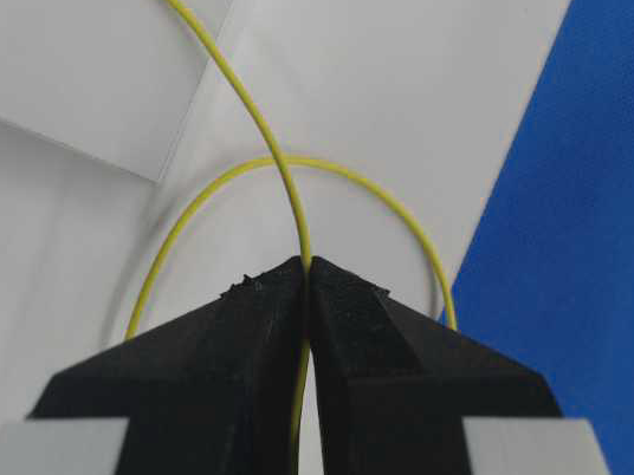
**The spot at column 415, row 256 vs the spot at column 446, row 345: how much deeper into the scene is the first?
[A] 7.1 cm
[B] 12.5 cm**
B

**Find the depth of the spot at column 77, row 66.
[A] 17.7 cm
[B] 11.4 cm**
A

**Report the depth value at the spot at column 328, row 10.
[A] 36.6 cm
[B] 20.4 cm**
B

**What distance separates the spot at column 202, row 251 from the camera?
[A] 9.4 cm
[B] 20.6 cm**
B

